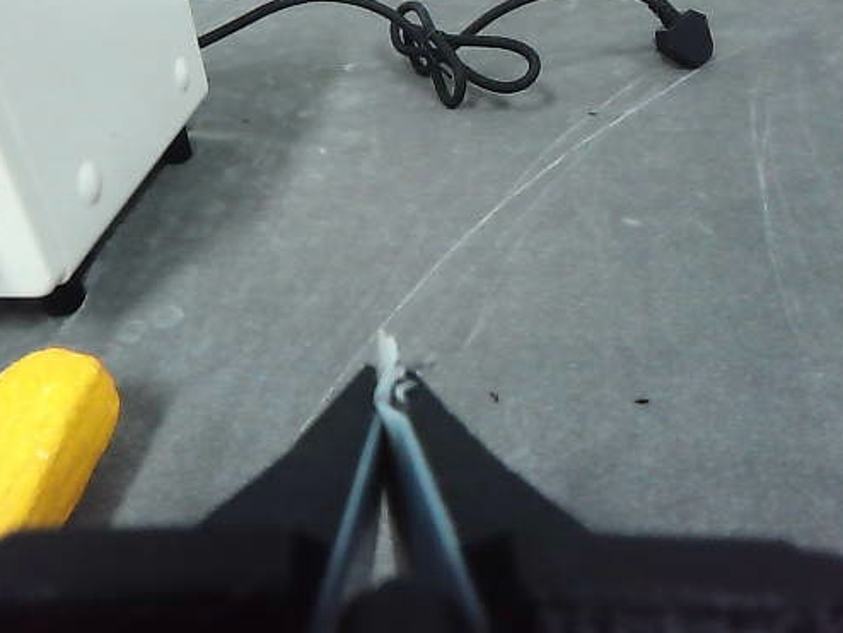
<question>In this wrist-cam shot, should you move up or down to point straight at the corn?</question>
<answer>Down</answer>
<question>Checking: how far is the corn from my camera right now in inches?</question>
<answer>Approximately 9.1 inches</answer>
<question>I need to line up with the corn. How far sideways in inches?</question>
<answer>Left: 4.3 inches</answer>
